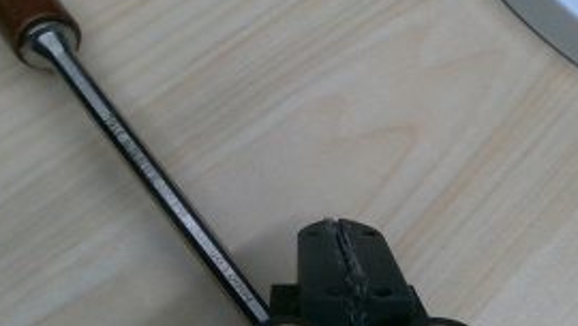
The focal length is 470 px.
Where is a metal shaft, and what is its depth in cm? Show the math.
Location: (48, 43)
Opposite edges: (34, 29), (232, 259)
Size in the image = √((232 - 34)² + (259 - 29)²) = 303 px
True size ≈ 7.7 cm
Distance from the camera = focal length · true size / size in the image = 470 · 7.7 / 303 = 11.9 cm
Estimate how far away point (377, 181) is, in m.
0.127
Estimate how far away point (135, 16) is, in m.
0.133
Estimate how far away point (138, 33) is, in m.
0.132
